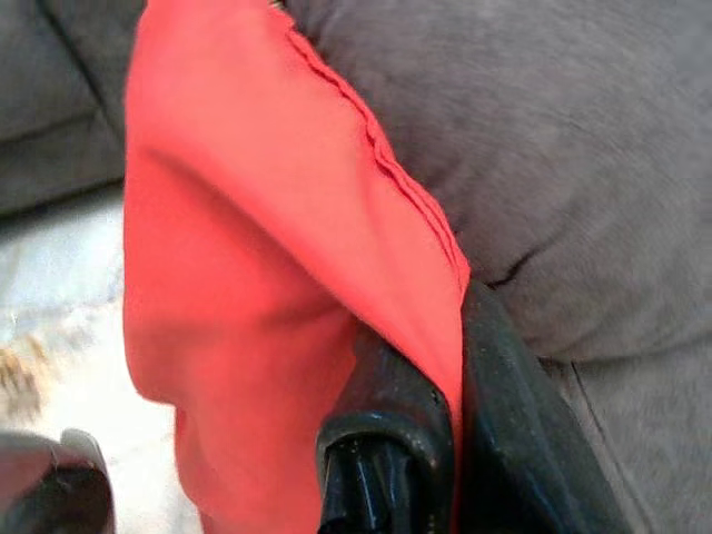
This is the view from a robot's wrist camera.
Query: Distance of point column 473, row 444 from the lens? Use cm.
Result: Roughly 5.8 cm.
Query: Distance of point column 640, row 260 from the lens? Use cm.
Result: Roughly 11.3 cm.
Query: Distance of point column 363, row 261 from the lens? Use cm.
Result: Roughly 6.9 cm.
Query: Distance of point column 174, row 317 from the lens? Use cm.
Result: Roughly 12.2 cm.
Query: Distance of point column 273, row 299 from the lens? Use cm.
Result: Roughly 10.4 cm.
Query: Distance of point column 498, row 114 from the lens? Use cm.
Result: Roughly 10.5 cm.
